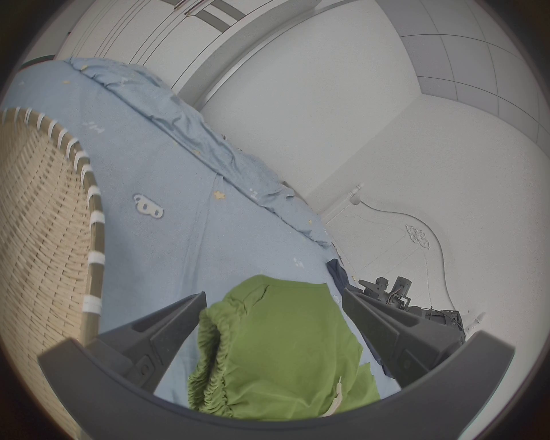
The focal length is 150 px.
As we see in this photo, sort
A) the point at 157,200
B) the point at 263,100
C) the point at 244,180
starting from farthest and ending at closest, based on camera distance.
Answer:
the point at 263,100 > the point at 244,180 > the point at 157,200

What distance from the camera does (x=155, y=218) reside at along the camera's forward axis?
171mm

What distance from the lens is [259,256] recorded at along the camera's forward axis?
1.030ft

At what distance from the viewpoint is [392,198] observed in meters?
1.006

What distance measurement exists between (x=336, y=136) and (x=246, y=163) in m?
1.423

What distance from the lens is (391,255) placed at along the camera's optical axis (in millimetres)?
838

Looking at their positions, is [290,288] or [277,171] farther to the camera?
[277,171]

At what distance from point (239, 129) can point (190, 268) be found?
144.0 centimetres

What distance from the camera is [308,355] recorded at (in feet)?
0.567

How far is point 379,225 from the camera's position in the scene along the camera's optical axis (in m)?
0.996

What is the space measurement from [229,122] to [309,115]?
2.611 feet

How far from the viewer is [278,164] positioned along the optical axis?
1552 mm

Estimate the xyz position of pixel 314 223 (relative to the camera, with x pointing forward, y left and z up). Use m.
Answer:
(0.799, -0.214, -0.013)

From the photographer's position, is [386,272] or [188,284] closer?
[188,284]

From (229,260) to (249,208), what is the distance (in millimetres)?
229

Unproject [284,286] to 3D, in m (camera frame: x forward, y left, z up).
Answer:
(0.277, -0.018, -0.129)

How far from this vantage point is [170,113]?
0.332m

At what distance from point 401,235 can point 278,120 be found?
56.56 inches

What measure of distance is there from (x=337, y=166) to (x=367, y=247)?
1.123 metres

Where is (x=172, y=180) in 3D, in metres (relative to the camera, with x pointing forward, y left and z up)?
(0.246, 0.199, 0.077)

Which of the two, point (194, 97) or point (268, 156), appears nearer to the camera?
point (194, 97)

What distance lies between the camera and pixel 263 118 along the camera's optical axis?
1233 mm

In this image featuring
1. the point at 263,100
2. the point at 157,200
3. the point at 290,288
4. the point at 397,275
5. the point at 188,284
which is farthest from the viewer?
the point at 263,100
